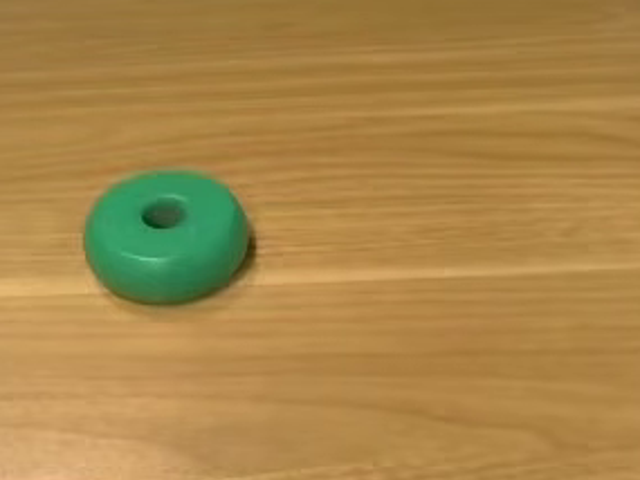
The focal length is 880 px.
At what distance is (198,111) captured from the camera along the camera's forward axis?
397 mm

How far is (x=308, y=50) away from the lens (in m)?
0.441

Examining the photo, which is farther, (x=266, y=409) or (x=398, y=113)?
(x=398, y=113)

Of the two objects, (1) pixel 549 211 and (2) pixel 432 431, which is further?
(1) pixel 549 211

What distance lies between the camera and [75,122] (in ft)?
1.276

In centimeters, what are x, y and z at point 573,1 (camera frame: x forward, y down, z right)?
(49.0, -13.1, 13.9)

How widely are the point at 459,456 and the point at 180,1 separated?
1.044 ft

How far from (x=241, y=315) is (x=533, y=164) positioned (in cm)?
14.8

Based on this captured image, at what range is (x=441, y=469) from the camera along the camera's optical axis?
252 mm

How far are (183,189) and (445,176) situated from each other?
11.0 centimetres

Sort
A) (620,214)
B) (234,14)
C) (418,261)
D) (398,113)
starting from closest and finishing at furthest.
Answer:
(418,261) < (620,214) < (398,113) < (234,14)

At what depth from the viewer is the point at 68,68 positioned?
0.425m

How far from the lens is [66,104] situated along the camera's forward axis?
400mm

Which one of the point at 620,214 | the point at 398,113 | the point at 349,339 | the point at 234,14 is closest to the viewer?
the point at 349,339

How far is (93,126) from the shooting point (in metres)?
0.386

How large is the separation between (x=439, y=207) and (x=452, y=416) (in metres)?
0.103

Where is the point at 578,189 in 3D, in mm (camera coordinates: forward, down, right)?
(357, -20, 104)

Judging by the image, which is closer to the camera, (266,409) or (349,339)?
(266,409)

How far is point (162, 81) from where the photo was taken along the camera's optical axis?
1.364 feet

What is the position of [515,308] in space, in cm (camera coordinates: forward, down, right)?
(30.4, 2.4, 6.7)

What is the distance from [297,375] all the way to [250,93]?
0.570 feet

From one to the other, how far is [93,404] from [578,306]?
16.6 cm

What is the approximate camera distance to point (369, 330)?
29.4 cm
